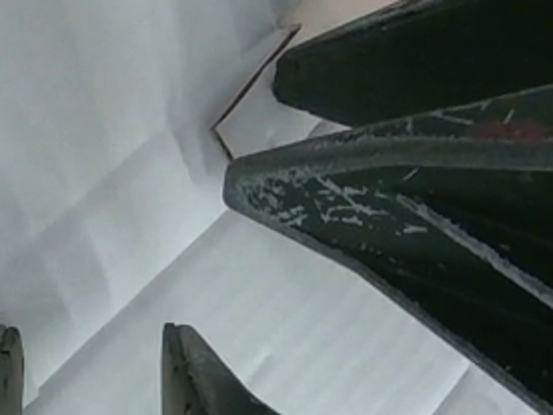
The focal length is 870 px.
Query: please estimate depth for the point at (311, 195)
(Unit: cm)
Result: around 15.5 cm
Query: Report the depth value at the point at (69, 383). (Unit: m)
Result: around 0.161 m
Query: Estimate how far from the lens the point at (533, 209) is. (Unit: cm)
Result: around 13.9 cm
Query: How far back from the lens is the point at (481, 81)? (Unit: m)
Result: around 0.167 m
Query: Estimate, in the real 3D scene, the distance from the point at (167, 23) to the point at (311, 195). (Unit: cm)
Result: around 4.4 cm
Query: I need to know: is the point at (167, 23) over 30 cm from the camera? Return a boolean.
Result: false
